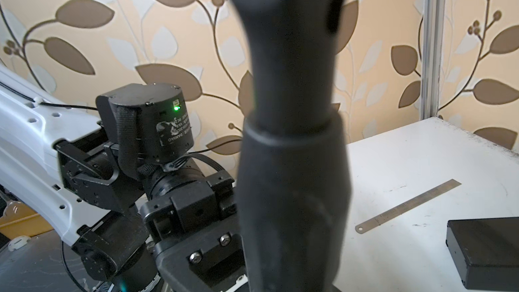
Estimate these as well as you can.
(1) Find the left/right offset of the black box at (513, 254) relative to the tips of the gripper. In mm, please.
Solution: Right 259 millimetres
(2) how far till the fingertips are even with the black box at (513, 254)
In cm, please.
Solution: 12.4 centimetres
